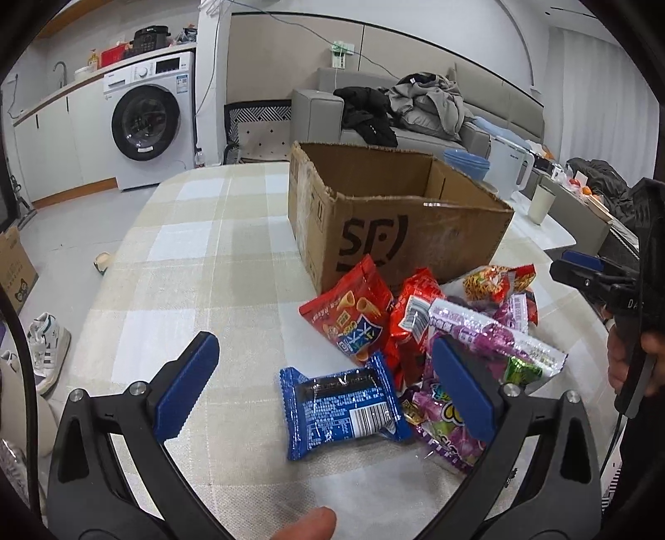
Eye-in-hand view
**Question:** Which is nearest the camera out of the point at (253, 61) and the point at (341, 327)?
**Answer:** That would be the point at (341, 327).

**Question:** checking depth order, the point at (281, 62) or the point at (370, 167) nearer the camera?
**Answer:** The point at (370, 167) is closer.

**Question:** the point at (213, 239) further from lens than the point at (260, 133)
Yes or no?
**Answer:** no

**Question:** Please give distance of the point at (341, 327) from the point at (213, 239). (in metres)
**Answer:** approx 0.25 metres

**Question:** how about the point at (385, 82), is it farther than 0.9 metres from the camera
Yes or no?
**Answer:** yes

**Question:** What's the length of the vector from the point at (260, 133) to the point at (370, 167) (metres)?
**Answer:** The distance is about 2.36 metres.

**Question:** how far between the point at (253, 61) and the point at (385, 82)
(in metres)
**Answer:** About 1.34 metres, straight-line.

